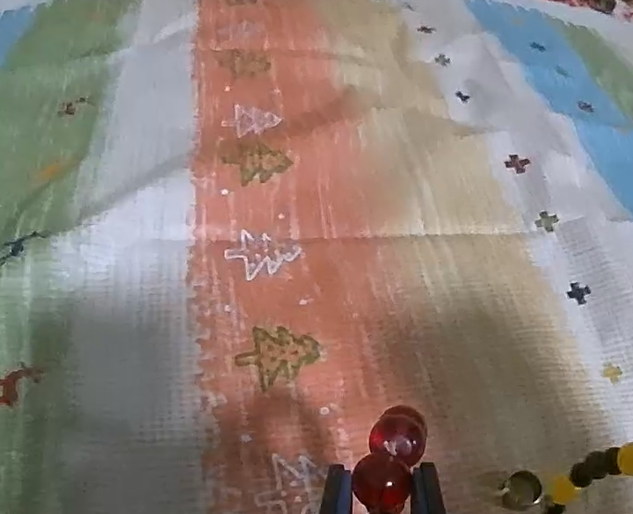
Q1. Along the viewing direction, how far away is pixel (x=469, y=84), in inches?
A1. 18.4 in

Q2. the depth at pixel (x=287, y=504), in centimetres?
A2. 21.2 cm

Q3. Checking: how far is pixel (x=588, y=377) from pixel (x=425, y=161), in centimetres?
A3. 18.3 cm

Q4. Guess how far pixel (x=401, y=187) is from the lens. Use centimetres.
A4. 35.1 cm

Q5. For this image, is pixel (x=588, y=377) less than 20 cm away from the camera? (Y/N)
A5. N

